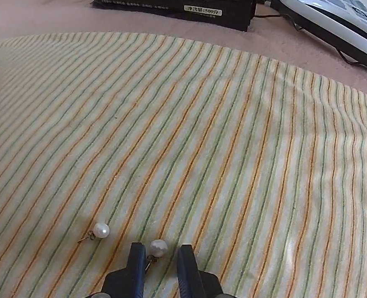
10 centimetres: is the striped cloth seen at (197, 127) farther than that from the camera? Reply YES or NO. YES
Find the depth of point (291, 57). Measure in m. 0.257 metres
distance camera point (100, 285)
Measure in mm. 105 millimetres
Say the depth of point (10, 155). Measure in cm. 14.9 centimetres
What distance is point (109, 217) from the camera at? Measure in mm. 129 millimetres
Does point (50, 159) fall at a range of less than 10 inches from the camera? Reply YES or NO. YES
